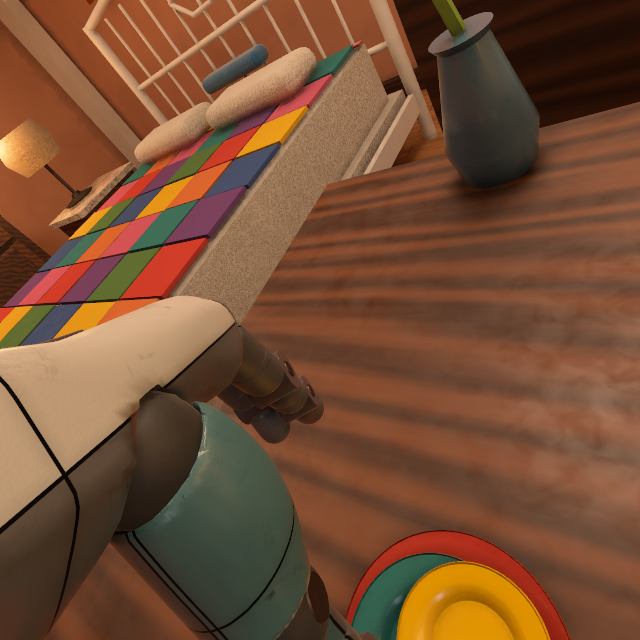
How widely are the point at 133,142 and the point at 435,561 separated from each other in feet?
16.374

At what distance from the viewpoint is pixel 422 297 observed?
50.5cm

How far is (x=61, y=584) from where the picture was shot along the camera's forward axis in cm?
6.8

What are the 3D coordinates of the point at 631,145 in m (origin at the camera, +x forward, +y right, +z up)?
(0.487, 0.357, 0.200)

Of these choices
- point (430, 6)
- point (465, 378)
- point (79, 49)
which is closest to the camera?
point (465, 378)

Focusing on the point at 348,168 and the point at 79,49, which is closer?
the point at 348,168

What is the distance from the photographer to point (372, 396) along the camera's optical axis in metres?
0.449

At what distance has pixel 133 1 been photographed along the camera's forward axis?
324.2 centimetres

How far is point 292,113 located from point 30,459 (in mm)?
1892

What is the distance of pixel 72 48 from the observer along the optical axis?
387.2cm

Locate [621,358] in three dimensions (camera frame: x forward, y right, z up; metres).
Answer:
(0.343, 0.243, -0.031)

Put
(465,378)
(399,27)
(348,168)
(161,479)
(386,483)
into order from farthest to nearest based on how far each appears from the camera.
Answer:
(399,27), (348,168), (465,378), (386,483), (161,479)

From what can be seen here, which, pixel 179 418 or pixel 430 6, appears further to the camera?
pixel 430 6

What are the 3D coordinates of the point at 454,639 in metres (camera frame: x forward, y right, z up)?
(0.253, 0.080, -0.190)

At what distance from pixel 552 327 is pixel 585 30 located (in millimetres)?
575

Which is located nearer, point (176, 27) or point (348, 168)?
point (348, 168)

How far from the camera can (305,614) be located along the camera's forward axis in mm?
104

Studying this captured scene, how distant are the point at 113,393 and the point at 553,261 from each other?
1.507ft

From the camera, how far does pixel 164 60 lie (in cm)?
356.1

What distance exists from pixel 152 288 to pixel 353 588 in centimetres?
115.3

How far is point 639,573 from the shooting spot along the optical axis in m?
0.257

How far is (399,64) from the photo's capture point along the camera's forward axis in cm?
207.5

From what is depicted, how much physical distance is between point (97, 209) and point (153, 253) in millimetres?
1684
